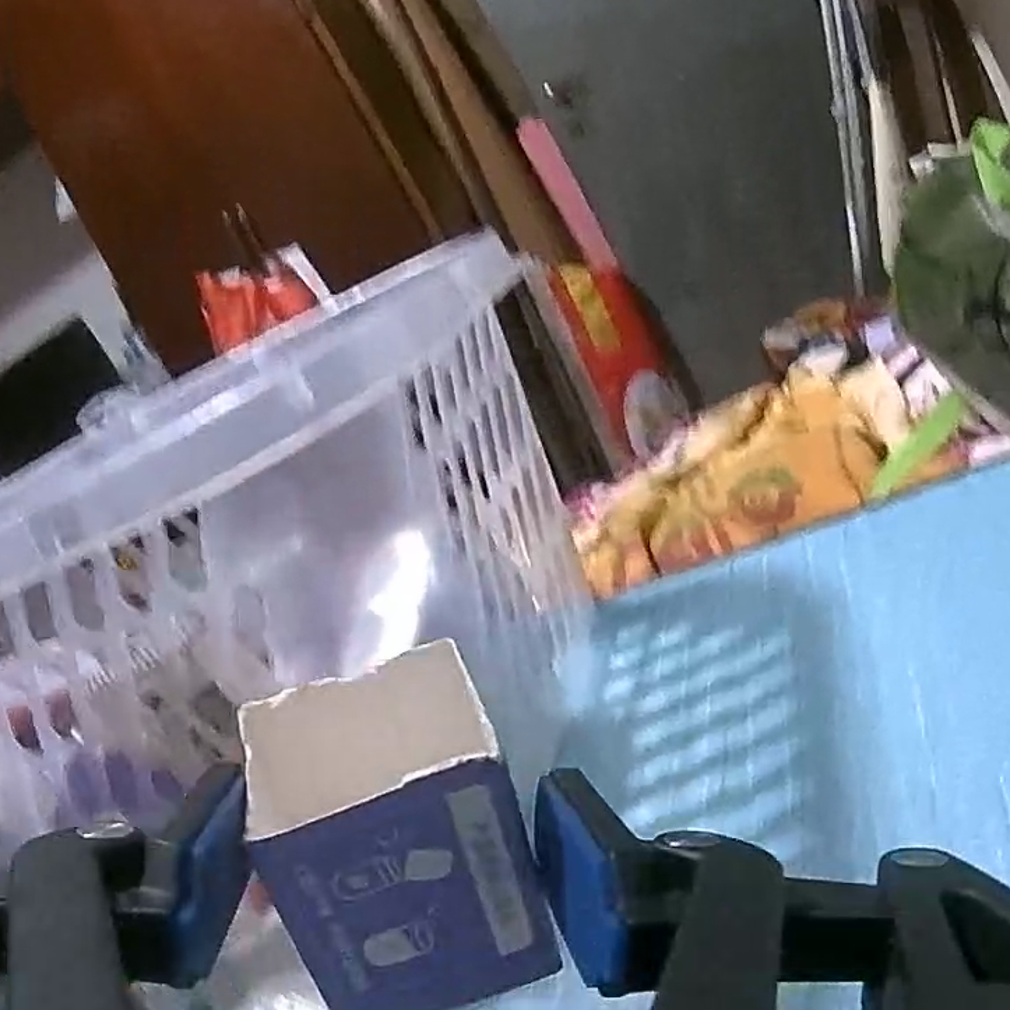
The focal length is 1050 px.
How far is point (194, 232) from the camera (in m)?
2.472
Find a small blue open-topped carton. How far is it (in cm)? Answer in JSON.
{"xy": [389, 847], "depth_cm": 12.1}
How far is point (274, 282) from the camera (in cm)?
242.1
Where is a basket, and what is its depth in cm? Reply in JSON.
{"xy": [341, 495], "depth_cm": 22.7}
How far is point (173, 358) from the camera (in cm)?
262.5
